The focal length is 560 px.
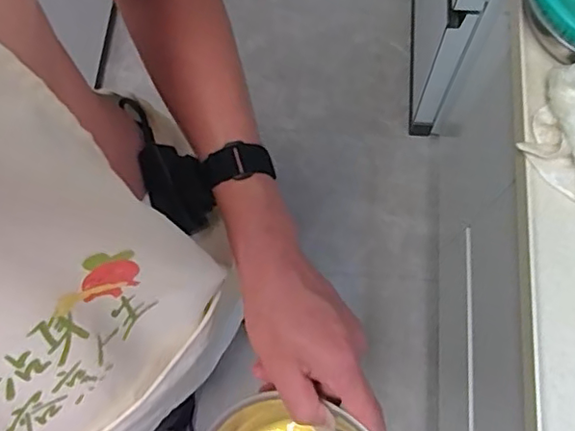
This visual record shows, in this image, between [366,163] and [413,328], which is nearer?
[413,328]

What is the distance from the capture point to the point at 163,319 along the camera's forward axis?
41.7cm

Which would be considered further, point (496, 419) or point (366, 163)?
point (366, 163)

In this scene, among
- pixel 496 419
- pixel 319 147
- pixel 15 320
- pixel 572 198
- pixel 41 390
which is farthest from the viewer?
pixel 319 147

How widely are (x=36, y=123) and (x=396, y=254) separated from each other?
1.361m

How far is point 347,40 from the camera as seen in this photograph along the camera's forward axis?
66.00 inches

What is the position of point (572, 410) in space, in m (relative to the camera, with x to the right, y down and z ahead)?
(0.325, 0.221, 0.640)

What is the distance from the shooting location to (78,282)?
1.028ft

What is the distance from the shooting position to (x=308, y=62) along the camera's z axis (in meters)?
1.697

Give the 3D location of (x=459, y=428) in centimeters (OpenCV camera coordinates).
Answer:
(42.1, 51.5, 138.9)

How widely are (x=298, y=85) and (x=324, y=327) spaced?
138.6 centimetres

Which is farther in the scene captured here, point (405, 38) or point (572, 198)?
point (405, 38)

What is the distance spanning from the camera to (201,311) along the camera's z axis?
44.0 cm

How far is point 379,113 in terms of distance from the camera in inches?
63.59

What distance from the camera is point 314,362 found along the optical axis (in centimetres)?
38.3

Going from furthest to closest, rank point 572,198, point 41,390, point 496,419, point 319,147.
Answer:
1. point 319,147
2. point 496,419
3. point 572,198
4. point 41,390

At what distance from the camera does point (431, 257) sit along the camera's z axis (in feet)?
4.922

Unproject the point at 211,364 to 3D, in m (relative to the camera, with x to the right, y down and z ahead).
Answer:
(-0.090, 0.178, 0.709)

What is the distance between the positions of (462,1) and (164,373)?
0.817 m

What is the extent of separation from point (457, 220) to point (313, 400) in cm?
118.2

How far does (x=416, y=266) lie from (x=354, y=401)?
1167 millimetres

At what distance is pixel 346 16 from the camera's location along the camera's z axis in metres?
1.676

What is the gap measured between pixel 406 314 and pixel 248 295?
1.148 metres
